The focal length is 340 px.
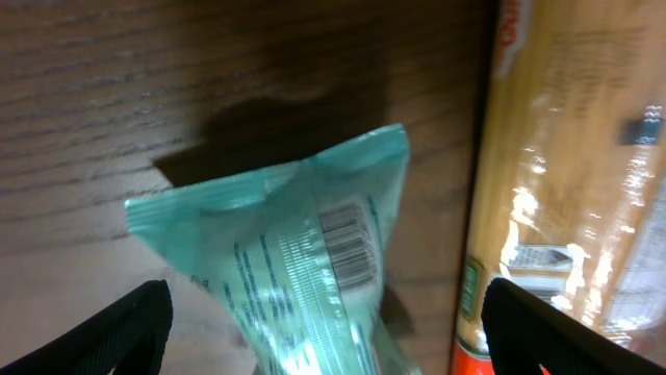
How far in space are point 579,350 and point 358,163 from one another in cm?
6.4

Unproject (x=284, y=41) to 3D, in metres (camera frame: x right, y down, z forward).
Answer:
(-0.014, -0.045, 0.104)

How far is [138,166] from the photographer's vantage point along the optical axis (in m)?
0.113

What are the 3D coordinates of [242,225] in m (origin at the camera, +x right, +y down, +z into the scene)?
(-0.024, 0.011, 0.095)

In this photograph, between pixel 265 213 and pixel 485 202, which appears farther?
pixel 485 202

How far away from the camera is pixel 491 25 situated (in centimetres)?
11.2

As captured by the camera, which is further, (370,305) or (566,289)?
(566,289)

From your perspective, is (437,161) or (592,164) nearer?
(592,164)

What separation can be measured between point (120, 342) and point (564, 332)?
9.4cm

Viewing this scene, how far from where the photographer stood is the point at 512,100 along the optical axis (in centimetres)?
10.6

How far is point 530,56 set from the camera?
98 mm

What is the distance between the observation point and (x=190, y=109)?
0.108 m

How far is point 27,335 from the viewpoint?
133mm

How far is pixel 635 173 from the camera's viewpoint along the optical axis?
10.6 centimetres

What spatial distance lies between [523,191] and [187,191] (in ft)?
0.358

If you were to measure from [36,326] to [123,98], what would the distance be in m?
0.101

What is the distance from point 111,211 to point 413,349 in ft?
0.498

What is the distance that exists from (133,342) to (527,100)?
0.127 metres

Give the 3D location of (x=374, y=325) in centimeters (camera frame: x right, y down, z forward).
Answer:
(1.4, 4.3, 10.4)

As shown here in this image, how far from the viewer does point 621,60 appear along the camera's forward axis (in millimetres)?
93

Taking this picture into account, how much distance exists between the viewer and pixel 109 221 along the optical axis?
119mm
